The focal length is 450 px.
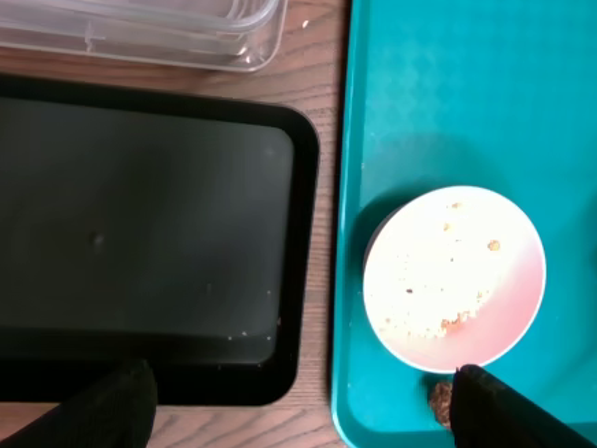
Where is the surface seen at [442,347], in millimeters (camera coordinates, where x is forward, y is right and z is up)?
(305, 100, -85)

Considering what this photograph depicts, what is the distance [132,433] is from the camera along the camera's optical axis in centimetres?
8.3

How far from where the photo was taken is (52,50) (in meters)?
0.27

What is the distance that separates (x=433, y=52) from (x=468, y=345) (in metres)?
0.20

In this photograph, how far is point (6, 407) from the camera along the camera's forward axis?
0.30m

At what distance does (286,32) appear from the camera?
289 mm

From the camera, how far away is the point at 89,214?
0.936 ft

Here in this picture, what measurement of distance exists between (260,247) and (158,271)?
7.0 cm

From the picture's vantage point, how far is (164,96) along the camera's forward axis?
0.27 meters

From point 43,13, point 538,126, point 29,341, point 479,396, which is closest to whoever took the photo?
point 479,396

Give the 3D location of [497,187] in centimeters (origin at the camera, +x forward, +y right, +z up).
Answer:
(32.1, 14.5, 2.7)

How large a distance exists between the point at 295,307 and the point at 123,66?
188mm

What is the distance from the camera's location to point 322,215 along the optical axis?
1.012 ft

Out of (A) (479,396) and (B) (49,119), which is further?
(B) (49,119)

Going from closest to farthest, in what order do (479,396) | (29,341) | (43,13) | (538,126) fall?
(479,396)
(43,13)
(29,341)
(538,126)

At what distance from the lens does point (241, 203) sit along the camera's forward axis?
0.974ft

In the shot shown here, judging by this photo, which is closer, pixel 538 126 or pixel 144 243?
pixel 144 243

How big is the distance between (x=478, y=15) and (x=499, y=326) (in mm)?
214

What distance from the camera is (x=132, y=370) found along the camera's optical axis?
3.37 inches

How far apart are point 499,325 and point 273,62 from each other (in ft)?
0.77

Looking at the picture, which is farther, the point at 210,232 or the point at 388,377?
the point at 388,377

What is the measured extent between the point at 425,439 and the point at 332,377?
96 millimetres

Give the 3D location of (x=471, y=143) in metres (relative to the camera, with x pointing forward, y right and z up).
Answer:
(0.313, 0.123, 0.057)
